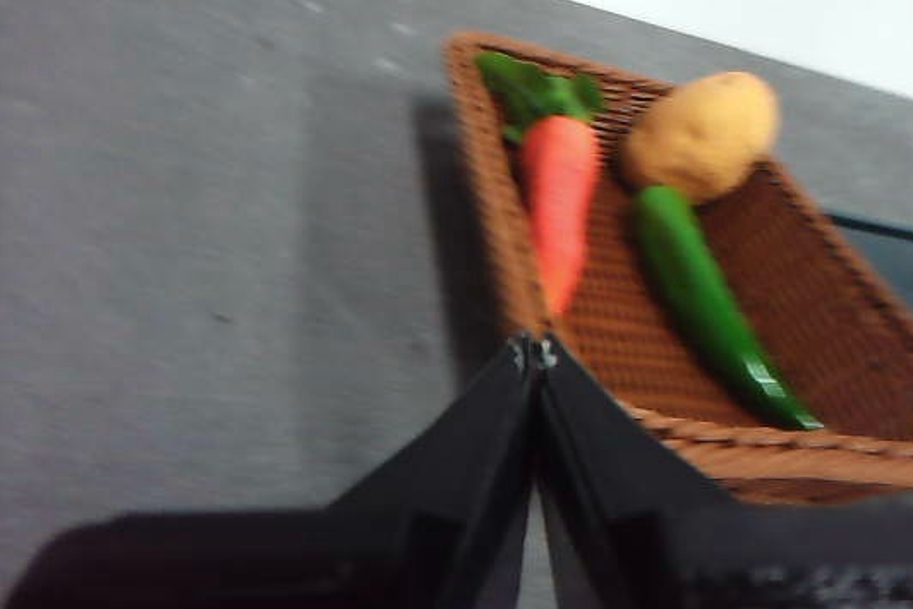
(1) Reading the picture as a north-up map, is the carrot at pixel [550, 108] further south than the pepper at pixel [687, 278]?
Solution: no
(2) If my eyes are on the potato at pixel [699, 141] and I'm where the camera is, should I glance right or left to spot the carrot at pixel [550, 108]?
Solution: left
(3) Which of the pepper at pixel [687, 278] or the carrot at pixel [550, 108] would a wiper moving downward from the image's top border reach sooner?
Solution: the carrot
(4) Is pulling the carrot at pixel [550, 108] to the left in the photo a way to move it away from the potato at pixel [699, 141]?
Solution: yes
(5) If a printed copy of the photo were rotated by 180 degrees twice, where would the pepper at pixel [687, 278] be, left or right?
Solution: right
